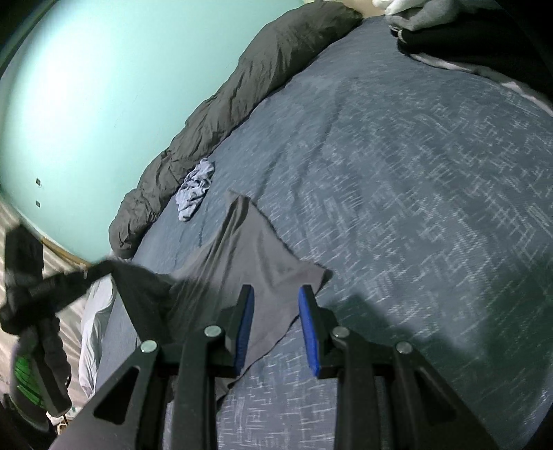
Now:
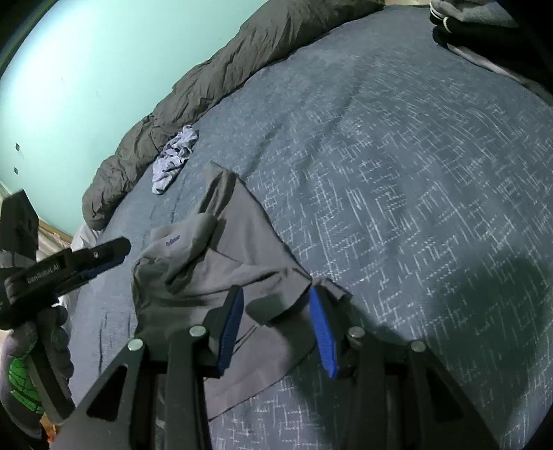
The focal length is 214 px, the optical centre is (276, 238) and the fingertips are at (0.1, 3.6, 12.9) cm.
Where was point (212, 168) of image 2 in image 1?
[230, 195]
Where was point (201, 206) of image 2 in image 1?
[223, 226]
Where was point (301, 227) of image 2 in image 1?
[294, 230]
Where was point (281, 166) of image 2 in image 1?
[281, 188]
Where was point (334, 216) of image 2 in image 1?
[316, 218]
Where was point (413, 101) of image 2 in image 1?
[375, 119]
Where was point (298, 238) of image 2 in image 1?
[293, 238]
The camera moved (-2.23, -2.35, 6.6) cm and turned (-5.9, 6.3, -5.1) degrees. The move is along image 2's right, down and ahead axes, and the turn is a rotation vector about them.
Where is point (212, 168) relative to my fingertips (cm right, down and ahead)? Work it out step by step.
In image 1: (230, 195)
Lens distortion: small
Without the rotation = (230, 195) rotated by (5.9, -6.3, 5.1) degrees = (208, 165)
Disparity in x = 208 − 212 = -4 px, too small to triangulate
Depth by eye ≈ 24.5 cm
Right of the camera ≈ -7.9 cm
Down from the camera ≈ -8.6 cm
From the fingertips = (right, down, depth) − fingertips = (-7.9, -8.6, 24.5) − (0.1, 3.6, 12.9) = (-8.0, -12.2, 11.6) cm
Between the fingers? no
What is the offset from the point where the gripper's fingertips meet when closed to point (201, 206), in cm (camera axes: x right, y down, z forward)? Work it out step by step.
In image 1: (223, 226)
Lens distortion: small
Without the rotation = (223, 226) rotated by (5.9, -6.3, 5.1) degrees = (199, 197)
Disparity in y = 197 − 206 = -9 px, too small to triangulate
Depth by eye ≈ 24.6 cm
Right of the camera ≈ -9.1 cm
Down from the camera ≈ -3.9 cm
From the fingertips = (right, down, depth) − fingertips = (-9.1, -3.9, 24.6) − (0.1, 3.6, 12.9) = (-9.2, -7.5, 11.7) cm
Between the fingers? no
